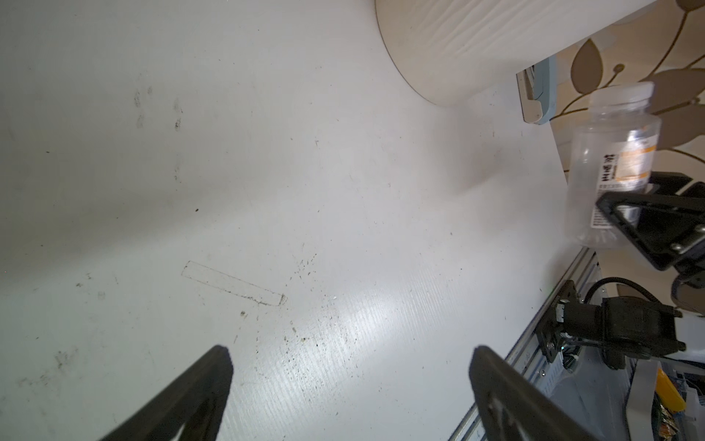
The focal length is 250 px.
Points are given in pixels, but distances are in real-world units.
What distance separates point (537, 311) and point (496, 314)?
0.141 metres

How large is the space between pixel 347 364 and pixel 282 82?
28.8 centimetres

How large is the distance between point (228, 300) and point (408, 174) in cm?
25.6

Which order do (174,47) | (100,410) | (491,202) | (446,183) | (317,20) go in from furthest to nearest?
(491,202), (446,183), (317,20), (174,47), (100,410)

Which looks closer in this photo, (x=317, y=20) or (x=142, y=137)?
(x=142, y=137)

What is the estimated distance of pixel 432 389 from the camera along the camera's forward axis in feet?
1.044

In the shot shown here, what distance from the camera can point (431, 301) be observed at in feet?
1.102

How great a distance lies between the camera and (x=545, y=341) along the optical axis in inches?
18.14

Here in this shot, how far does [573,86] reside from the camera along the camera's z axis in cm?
62.3

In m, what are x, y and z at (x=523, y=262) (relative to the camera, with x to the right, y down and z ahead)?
(0.332, 0.076, 0.475)

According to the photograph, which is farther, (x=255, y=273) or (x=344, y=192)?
(x=344, y=192)

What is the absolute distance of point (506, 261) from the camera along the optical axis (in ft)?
1.459

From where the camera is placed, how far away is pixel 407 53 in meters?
0.331

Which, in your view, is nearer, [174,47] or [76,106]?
[76,106]

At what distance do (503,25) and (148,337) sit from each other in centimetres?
41.8

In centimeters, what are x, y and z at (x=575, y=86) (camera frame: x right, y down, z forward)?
(56.7, -31.6, 62.0)

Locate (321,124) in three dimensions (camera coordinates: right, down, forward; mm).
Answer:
(-35, -101, 279)

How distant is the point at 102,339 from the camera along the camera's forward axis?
0.169 m

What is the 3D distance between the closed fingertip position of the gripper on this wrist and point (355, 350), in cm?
19.2

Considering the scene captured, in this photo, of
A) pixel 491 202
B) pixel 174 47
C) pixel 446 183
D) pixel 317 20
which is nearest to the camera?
pixel 174 47

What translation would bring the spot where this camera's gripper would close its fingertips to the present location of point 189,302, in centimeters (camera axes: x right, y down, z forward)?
(-13.0, 1.1, 10.3)

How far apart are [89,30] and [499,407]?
0.329 meters

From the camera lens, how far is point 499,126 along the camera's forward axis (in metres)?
0.489

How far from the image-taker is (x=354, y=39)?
0.320m

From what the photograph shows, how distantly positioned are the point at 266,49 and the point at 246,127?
87mm

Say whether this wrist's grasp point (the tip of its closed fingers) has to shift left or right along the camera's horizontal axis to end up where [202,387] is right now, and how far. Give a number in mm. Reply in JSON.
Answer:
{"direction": "left", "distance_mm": 46}

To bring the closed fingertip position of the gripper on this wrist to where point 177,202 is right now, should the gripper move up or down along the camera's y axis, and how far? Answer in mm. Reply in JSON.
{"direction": "up", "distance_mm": 64}
